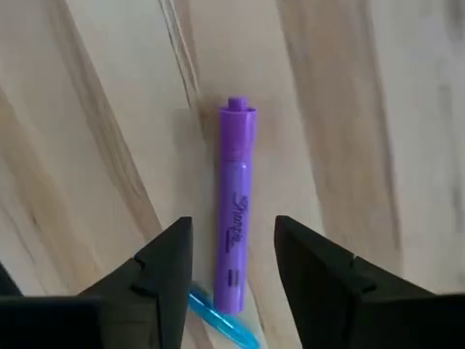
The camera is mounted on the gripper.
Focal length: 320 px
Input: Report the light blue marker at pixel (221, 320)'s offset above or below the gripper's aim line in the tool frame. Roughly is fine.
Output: The gripper should go 9 cm down.
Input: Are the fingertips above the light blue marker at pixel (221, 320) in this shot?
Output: Yes.
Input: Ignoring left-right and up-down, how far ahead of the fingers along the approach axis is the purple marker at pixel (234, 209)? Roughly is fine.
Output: Something like 5 cm.
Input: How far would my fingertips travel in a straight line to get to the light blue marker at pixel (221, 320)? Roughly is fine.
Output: I estimate 11 cm.
